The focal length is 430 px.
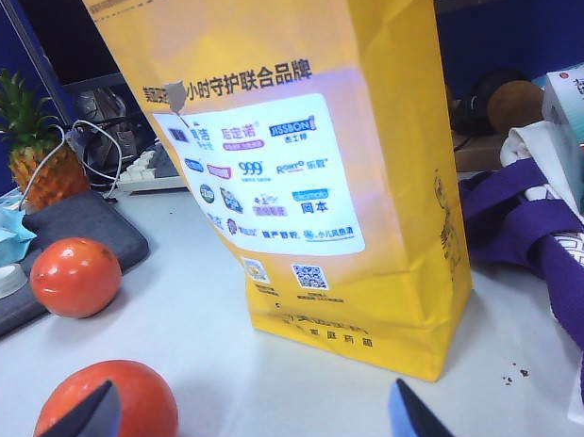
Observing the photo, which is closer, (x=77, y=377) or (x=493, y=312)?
(x=77, y=377)

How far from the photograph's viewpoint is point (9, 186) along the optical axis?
0.82 meters

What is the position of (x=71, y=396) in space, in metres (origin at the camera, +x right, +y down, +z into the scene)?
(-0.121, 0.098, 0.237)

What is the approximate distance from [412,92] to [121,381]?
221 millimetres

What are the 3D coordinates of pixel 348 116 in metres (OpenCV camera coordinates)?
(0.024, -0.043, 0.181)

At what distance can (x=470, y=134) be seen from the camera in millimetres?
500

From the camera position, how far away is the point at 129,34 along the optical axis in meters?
0.21

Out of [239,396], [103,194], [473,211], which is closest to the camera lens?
[239,396]

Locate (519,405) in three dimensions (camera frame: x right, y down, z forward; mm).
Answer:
(131, 108, 247)

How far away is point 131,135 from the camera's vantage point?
75.8 cm

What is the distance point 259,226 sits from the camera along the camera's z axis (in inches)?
9.50

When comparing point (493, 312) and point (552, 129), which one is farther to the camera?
point (552, 129)

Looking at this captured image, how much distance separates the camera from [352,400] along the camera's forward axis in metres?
0.28

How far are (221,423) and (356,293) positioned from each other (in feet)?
0.44

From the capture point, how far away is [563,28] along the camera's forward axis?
20.51 inches

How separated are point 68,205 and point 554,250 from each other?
0.64 m

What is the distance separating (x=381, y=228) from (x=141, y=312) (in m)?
0.30

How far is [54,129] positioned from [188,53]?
60.3 cm

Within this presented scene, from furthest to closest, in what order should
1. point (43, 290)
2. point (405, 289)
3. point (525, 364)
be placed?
1. point (43, 290)
2. point (525, 364)
3. point (405, 289)

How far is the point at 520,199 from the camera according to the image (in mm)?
323

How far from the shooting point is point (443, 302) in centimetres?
25.7

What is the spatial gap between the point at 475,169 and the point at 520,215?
0.672ft
